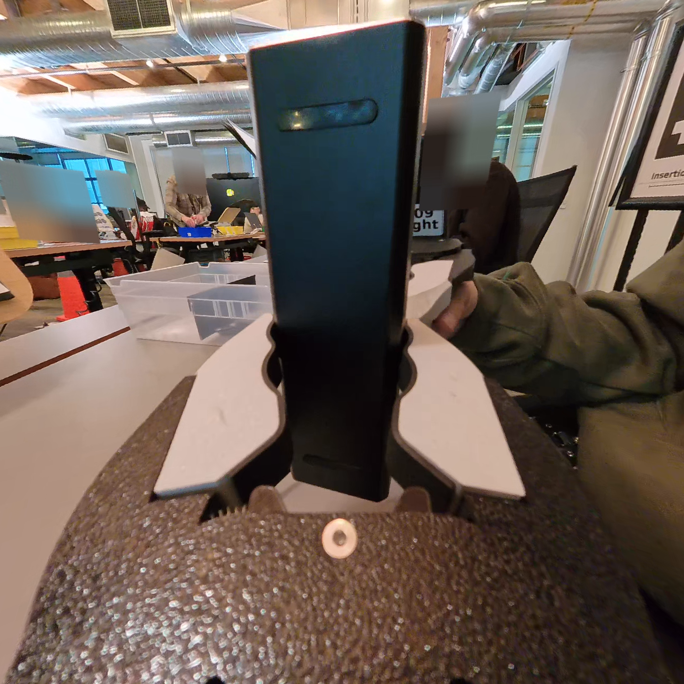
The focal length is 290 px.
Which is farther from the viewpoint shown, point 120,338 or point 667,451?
point 120,338

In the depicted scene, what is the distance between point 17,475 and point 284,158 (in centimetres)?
32.0

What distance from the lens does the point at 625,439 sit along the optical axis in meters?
0.232

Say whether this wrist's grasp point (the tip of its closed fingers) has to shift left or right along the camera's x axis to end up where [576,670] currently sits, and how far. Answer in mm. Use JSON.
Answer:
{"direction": "right", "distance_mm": 31}

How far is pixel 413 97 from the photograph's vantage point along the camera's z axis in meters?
0.073

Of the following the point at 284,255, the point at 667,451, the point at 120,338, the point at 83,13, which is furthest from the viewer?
the point at 83,13

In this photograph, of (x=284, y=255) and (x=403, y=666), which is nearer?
(x=403, y=666)

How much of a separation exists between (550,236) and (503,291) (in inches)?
164.55

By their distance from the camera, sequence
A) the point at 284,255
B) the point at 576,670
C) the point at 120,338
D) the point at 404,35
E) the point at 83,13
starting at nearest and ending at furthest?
the point at 576,670, the point at 404,35, the point at 284,255, the point at 120,338, the point at 83,13

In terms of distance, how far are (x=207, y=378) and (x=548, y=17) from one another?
4091mm

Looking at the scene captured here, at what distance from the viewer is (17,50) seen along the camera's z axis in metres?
3.114

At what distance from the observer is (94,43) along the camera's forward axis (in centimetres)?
300.7

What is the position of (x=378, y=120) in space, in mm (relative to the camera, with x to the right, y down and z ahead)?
(10, -58, 75)

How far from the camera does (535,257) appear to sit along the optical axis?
3614 millimetres

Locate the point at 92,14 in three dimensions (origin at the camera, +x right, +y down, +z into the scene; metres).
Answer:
(-2.514, -3.297, 2.891)

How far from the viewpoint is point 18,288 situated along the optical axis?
342 mm

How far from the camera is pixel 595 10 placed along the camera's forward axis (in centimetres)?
238.5

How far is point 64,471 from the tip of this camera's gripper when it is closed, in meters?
0.262

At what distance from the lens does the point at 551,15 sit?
8.013ft

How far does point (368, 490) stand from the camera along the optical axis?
12.5 centimetres

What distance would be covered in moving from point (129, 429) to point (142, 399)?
0.182 feet

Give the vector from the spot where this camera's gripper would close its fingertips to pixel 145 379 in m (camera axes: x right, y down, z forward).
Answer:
(-0.247, 0.058, 0.217)

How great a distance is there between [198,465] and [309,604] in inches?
1.46

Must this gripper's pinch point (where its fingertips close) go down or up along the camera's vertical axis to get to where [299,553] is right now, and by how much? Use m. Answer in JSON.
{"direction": "down", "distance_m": 0.045}

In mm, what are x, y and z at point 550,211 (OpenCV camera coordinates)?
(734, -459, 1008)

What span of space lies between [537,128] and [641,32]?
1.659m
